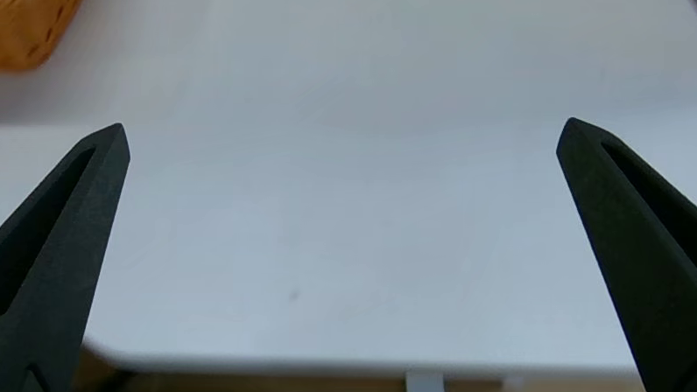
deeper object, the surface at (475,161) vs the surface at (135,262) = surface at (475,161)
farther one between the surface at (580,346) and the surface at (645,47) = surface at (645,47)
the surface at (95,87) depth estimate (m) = 0.365
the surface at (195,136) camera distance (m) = 0.342
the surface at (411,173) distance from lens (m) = 0.332
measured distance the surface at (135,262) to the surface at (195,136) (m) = 0.091
